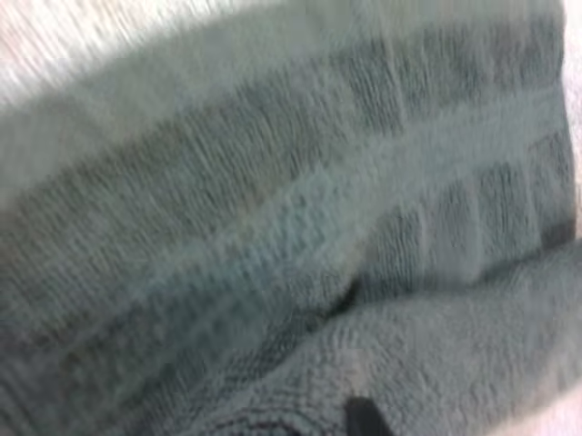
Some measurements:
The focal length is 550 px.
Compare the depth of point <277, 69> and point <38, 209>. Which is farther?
Point <277, 69>
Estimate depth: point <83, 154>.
Around 0.090 m
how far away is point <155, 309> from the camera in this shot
Around 0.100 m
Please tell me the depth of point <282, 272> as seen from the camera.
Around 0.116 m
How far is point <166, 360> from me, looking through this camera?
Around 0.102 m
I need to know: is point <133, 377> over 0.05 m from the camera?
Yes
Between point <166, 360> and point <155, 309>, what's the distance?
Around 0.010 m
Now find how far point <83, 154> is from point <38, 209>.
Around 0.011 m
